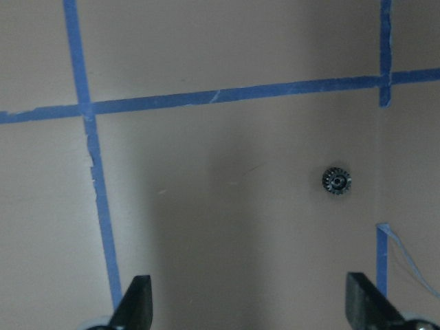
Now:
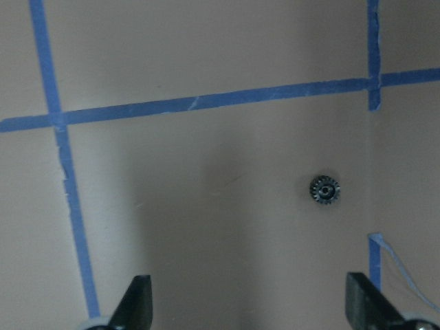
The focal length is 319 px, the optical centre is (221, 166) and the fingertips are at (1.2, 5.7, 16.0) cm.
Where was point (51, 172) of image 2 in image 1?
[80, 159]
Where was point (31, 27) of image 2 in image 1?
[64, 21]
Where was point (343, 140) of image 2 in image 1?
[355, 134]
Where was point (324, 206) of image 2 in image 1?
[336, 197]
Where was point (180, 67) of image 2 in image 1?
[203, 62]
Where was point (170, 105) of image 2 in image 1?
[192, 98]
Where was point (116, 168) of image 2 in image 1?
[140, 156]
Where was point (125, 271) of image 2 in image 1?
[146, 255]
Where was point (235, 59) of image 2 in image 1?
[254, 56]
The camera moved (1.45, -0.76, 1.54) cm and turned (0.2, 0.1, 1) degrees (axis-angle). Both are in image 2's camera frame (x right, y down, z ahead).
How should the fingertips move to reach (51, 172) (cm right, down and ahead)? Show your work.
In image 1: (80, 159)
Lens distortion: small
With the camera's turn undone = (80, 159) rotated by (-0.2, -0.1, -1) degrees = (79, 163)
Parallax in x = 79 - 51 = 28 px
Pixels from centre = 79 - 221 = -142 px
Depth = (focal length · move right - pixels from centre · move ahead) / parallax = (319 · 1.45 - (-142) · 1.54) / 28 = (462.55 - (-218.68)) / 28 = 681.23 / 28 = 24.3 cm
Right of the camera = (x - centre x) · depth / focal length = (51 - 221) · 24.3 / 319 = -12.9 cm
Down from the camera = (y - centre y) · depth / focal length = (172 - 166) · 24.3 / 319 = 0.5 cm
From the fingertips = (right, down, depth) - fingertips = (-12.9, 0.5, 24.3) - (1.2, 5.7, 16.0) = (-14.1, -5.2, 8.3) cm
Is that point where the fingertips would close? no
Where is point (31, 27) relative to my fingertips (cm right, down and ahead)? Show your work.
In image 1: (64, 21)
Lens distortion: small
With the camera's turn undone = (64, 21) rotated by (-0.2, -0.1, -1) degrees = (61, 25)
Parallax in x = 61 - 31 = 30 px
Pixels from centre = 61 - 221 = -160 px
Depth = (focal length · move right - pixels from centre · move ahead) / parallax = (319 · 1.45 - (-160) · 1.54) / 30 = (462.55 - (-246.4)) / 30 = 708.95 / 30 = 23.6 cm
Right of the camera ≈ -14.2 cm
Down from the camera ≈ -10.4 cm
From the fingertips = (right, down, depth) - fingertips = (-14.2, -10.4, 23.6) - (1.2, 5.7, 16.0) = (-15.4, -16.1, 7.6) cm
Is that point where the fingertips would close? no
